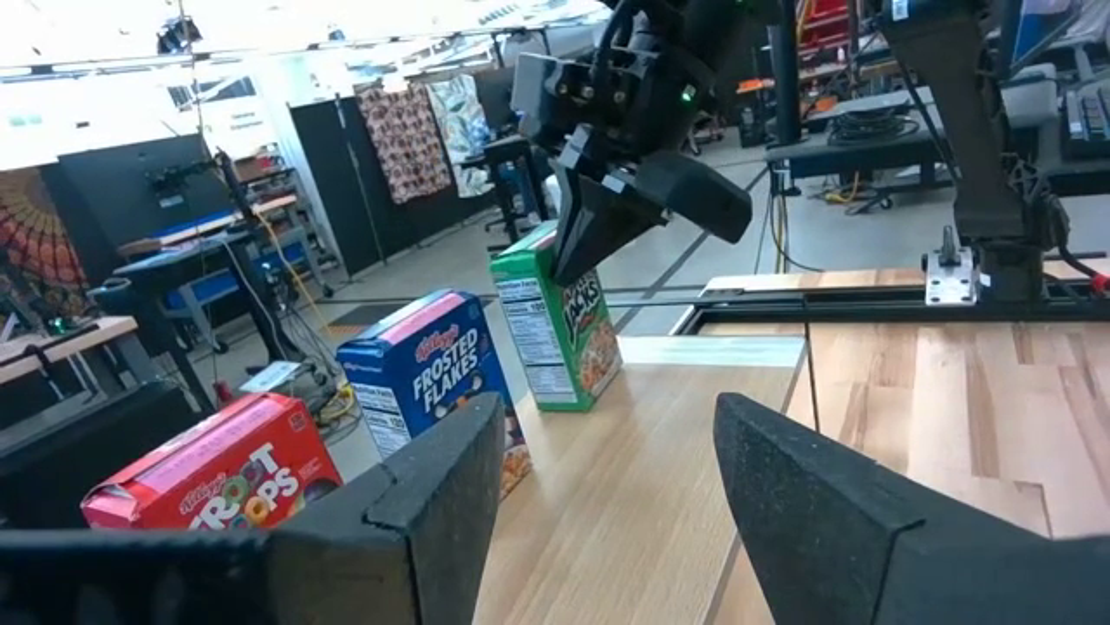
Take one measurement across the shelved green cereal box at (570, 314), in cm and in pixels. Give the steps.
Actual size ≈ 7.3 cm
Opposite edges: (512, 335), (605, 303)
Apparent size = √((605 − 512)² + (335 − 303)²) = 98 px
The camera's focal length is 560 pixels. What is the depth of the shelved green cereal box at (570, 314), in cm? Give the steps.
Distance = focal length × actual size ÷ apparent size = 560 × 7.3 ÷ 98 = 41.7 cm
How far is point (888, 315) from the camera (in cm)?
69.8
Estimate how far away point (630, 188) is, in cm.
32.6
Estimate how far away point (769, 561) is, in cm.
8.5
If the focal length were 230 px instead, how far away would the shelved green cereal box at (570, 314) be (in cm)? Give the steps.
Distance = focal length × actual size ÷ apparent size = 230 × 7.3 ÷ 98 = 17.1 cm
